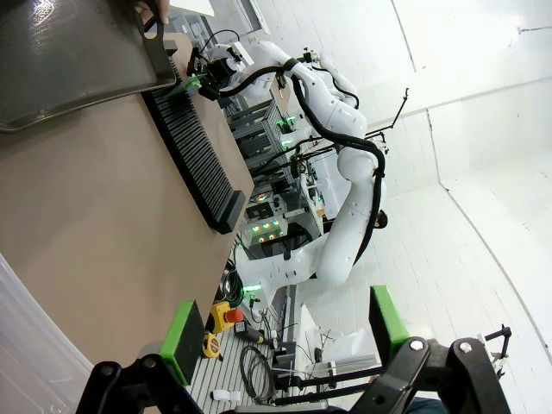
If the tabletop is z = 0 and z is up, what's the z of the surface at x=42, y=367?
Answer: Measured up from the tabletop, the surface at x=42, y=367 is at 0.017 m.
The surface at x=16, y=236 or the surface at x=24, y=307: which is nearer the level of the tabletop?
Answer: Of the surface at x=16, y=236 and the surface at x=24, y=307, the surface at x=16, y=236 is lower.
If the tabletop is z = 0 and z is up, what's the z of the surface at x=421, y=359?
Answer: Relative to the tabletop, the height of the surface at x=421, y=359 is 0.354 m.
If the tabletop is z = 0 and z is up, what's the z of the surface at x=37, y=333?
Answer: Measured up from the tabletop, the surface at x=37, y=333 is at 0.071 m.
